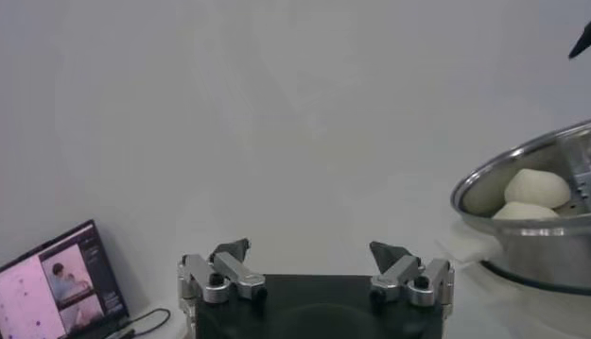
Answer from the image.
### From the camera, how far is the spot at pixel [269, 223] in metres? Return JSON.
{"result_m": 0.73}

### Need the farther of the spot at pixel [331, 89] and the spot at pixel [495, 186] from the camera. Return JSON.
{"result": "spot at pixel [331, 89]"}

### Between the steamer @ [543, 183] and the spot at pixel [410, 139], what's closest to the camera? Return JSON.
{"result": "steamer @ [543, 183]"}

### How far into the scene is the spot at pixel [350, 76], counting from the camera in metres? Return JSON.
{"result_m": 0.67}

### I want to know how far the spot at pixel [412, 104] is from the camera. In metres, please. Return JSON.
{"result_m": 0.65}

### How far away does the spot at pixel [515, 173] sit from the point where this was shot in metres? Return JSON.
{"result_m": 0.47}

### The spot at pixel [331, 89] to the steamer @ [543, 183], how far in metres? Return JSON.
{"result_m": 0.41}

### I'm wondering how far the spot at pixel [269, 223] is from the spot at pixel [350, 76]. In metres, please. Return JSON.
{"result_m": 0.38}

